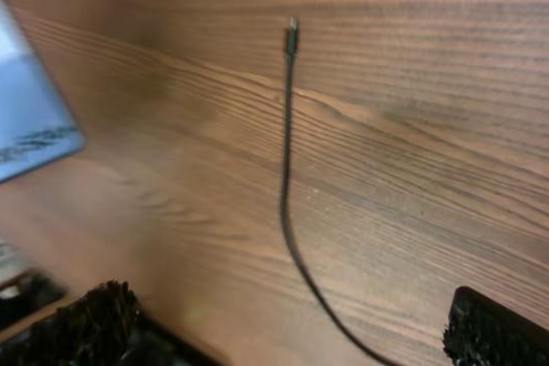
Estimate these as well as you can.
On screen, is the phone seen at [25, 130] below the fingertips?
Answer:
no
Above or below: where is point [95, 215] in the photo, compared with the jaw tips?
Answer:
above
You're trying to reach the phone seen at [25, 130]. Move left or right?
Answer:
left
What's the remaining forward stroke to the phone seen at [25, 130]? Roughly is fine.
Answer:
10 centimetres
